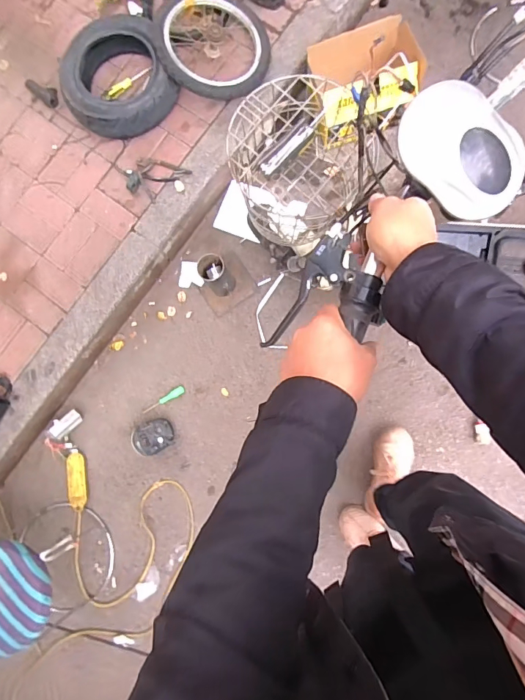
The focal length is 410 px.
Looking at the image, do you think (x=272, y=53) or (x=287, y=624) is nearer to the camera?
(x=287, y=624)

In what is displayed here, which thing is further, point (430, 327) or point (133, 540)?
point (133, 540)

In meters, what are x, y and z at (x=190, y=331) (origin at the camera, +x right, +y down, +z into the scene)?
(-0.255, -0.066, 1.442)

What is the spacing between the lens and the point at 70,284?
1357mm

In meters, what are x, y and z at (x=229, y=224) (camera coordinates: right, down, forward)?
(-0.119, -0.445, 1.454)

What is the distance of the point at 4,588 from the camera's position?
105.2cm

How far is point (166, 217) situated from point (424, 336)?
3.852ft

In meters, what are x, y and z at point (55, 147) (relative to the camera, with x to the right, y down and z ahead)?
(-0.703, -0.688, 1.386)

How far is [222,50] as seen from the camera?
4.355 ft

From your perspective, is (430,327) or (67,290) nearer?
(430,327)

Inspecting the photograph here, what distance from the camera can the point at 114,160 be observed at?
1.371 m

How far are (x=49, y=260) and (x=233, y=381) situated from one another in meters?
0.737

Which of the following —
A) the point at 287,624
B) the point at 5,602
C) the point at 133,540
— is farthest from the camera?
the point at 133,540

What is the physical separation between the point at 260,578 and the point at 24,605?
1.106 m

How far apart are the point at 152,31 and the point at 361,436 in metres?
1.420

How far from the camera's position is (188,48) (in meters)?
1.358

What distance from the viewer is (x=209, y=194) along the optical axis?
1.385 meters

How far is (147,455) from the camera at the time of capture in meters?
1.339

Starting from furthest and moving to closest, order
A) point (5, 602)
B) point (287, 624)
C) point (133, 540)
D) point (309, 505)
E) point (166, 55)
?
point (133, 540), point (166, 55), point (5, 602), point (309, 505), point (287, 624)

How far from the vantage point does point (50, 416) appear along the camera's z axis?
4.619 ft

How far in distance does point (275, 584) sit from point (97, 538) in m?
1.296

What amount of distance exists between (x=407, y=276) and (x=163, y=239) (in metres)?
1.150

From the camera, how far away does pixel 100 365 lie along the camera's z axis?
1464 mm
